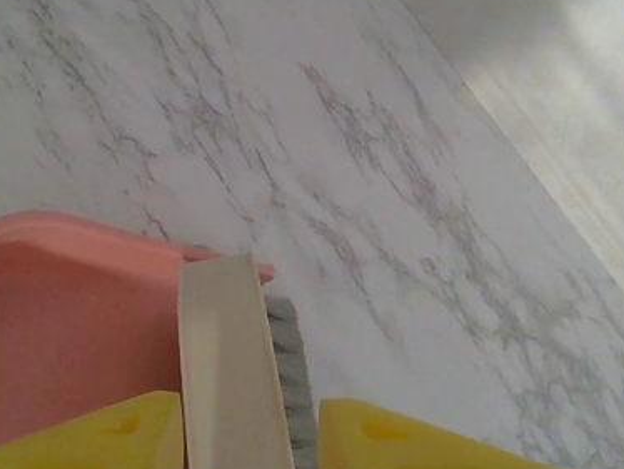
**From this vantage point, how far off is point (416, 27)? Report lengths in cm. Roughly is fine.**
Depth: 47cm.

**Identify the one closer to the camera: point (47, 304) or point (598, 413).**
I'd say point (47, 304).

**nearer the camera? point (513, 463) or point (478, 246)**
Point (513, 463) is closer to the camera.

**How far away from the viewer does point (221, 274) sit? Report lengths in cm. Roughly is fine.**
Its depth is about 18cm.

